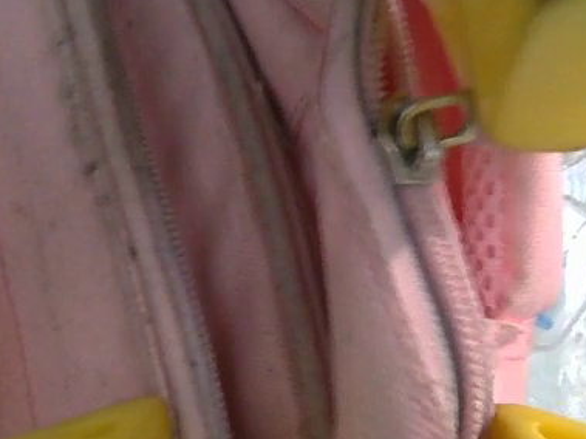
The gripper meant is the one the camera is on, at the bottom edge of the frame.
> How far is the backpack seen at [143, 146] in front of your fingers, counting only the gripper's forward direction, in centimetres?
4.0 cm
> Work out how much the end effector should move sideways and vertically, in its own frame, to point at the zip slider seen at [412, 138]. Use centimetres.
1.0 cm to the right, then 4.1 cm up
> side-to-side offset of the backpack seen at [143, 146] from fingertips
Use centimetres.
3.8 cm to the left
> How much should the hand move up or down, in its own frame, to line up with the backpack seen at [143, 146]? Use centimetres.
3.2 cm up
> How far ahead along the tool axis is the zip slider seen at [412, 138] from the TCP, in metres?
0.018 m
